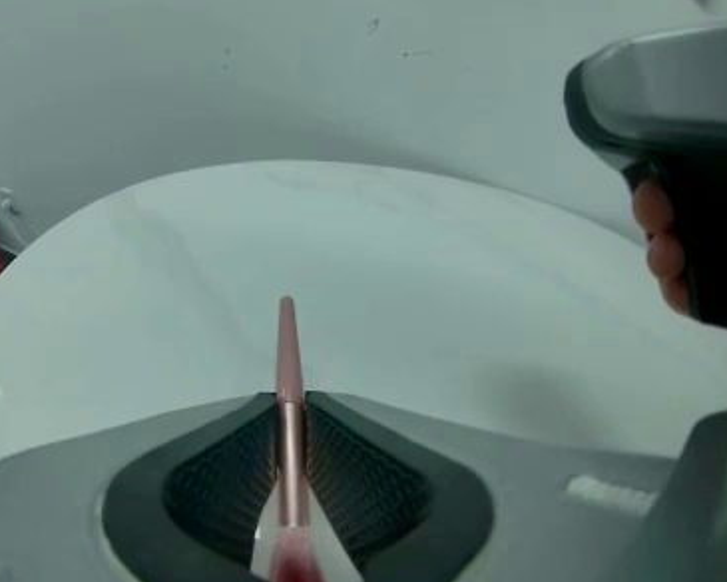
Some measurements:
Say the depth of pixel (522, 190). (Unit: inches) 20.7 inches
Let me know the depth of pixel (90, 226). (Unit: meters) 0.217 meters
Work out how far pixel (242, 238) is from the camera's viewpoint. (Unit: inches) 10.4 inches
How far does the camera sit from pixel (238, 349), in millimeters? 187 millimeters
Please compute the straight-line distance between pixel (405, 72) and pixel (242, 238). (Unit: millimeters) 377 millimeters
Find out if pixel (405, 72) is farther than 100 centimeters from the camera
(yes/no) no
